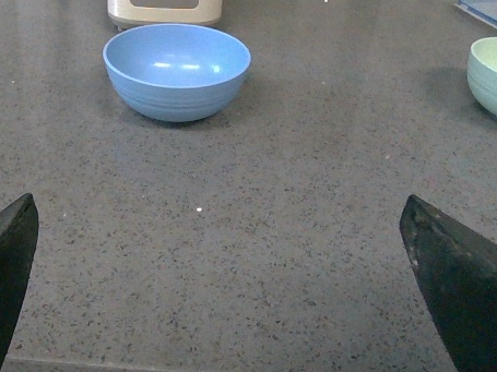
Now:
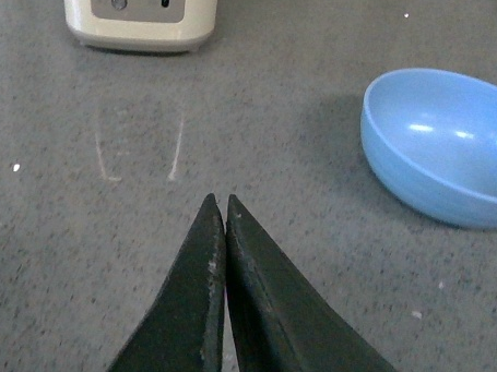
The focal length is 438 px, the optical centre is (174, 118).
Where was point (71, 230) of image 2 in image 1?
[126, 131]
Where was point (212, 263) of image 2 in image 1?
on the gripper
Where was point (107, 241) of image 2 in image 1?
[153, 136]
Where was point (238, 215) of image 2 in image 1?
on the gripper
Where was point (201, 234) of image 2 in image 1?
on the gripper
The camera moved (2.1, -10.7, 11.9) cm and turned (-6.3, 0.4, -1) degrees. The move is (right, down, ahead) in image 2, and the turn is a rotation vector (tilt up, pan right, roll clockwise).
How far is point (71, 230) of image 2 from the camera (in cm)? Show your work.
In image 1: (126, 131)
Lens distortion: small
Without the rotation = (126, 131) rotated by (6.3, -0.4, 1) degrees = (123, 82)
Parallax in y = 82 − 230 = -148 px
Pixels from centre = 82 − 118 = -36 px
Depth = (focal length × move down − pixels from centre × move ahead) / parallax = (438 × (-10.7) − (-36) × 11.9) / (-148) = (-4686.6 − (-428.4)) / (-148) = -4258.2 / (-148) = 28.8 cm
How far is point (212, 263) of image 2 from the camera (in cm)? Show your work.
In image 1: it moves with the camera, so can't triangulate
Depth by eye ≈ 7.5 cm
